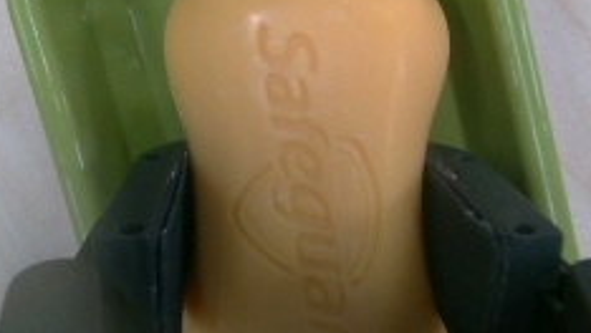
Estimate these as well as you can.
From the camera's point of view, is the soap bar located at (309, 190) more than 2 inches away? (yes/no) yes
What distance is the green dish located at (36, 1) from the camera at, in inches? 3.8 inches
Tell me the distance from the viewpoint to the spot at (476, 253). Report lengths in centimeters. 7.6 centimeters
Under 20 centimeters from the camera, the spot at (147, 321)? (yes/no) yes
